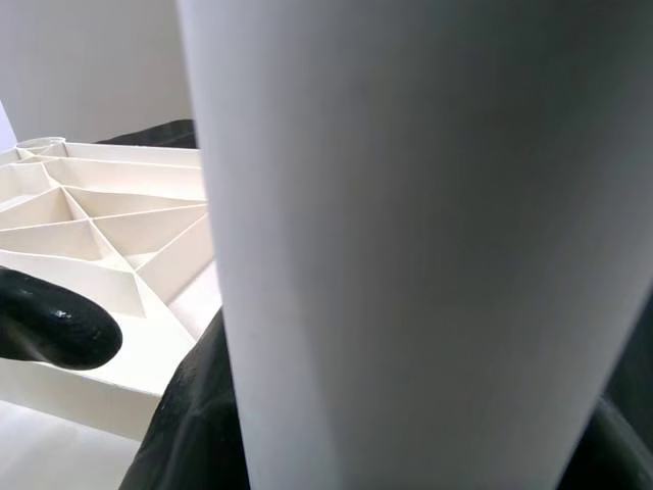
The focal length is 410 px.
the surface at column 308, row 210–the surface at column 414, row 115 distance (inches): 0.6
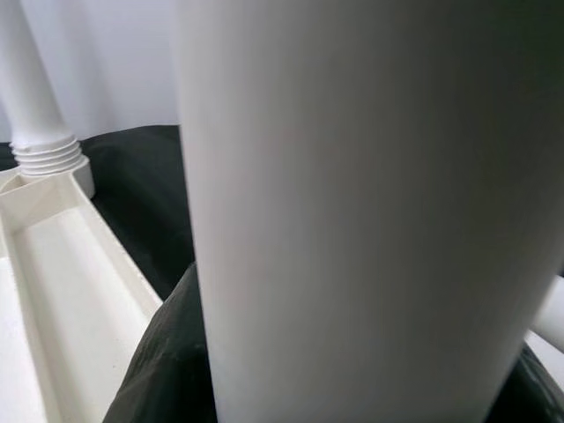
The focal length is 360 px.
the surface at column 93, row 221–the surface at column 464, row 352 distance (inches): 14.0
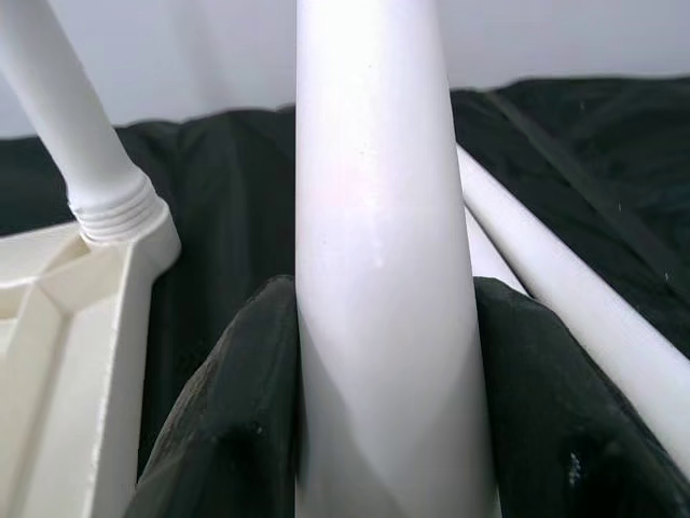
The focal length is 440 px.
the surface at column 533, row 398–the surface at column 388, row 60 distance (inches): 2.6
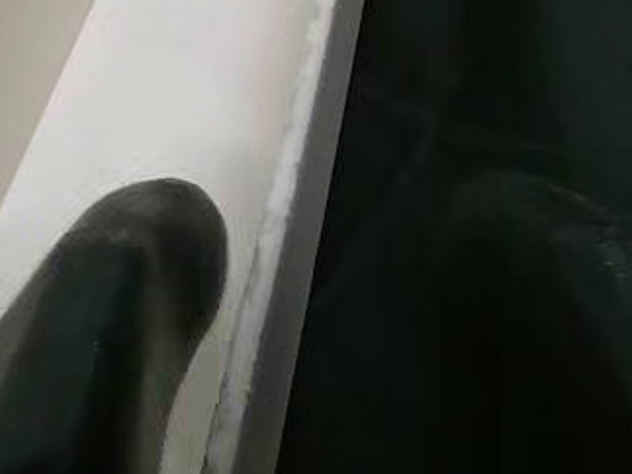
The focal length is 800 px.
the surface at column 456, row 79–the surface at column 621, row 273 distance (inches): 3.7
